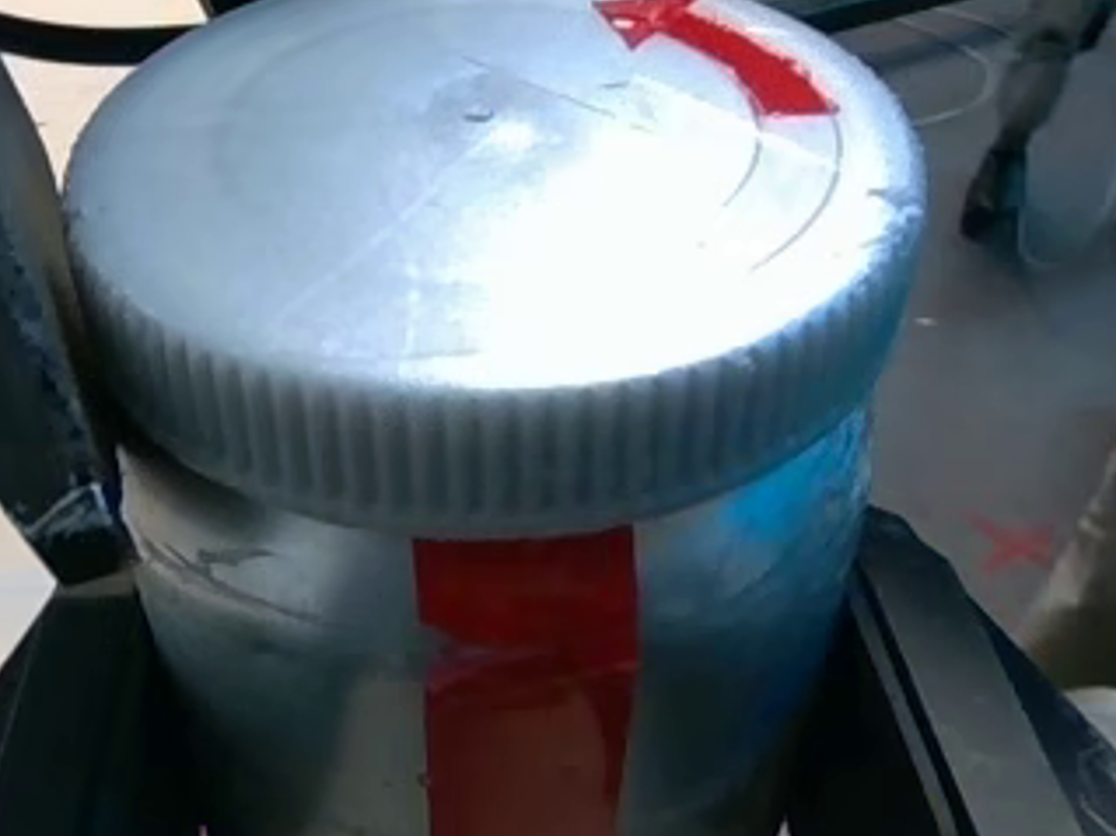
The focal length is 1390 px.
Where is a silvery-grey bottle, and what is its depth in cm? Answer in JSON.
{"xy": [491, 274], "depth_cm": 7.7}
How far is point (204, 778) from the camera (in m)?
0.105
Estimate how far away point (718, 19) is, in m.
0.096
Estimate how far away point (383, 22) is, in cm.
9.8
